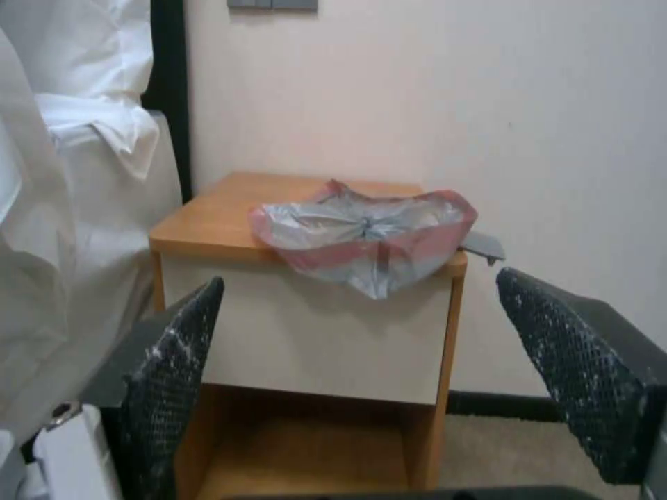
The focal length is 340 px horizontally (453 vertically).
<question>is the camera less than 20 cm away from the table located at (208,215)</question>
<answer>No</answer>
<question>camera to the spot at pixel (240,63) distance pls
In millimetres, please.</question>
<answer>The camera is 656 mm from the spot at pixel (240,63).</answer>
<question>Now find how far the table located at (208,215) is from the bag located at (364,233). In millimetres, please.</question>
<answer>Roughly 238 mm.</answer>
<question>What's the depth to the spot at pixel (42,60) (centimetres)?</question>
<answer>Depth: 46.0 cm.</answer>
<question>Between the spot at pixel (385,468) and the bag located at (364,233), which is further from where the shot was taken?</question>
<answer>The spot at pixel (385,468), I'd say.</answer>
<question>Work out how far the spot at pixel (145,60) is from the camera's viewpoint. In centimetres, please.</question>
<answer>I'd say 54.1 cm.</answer>
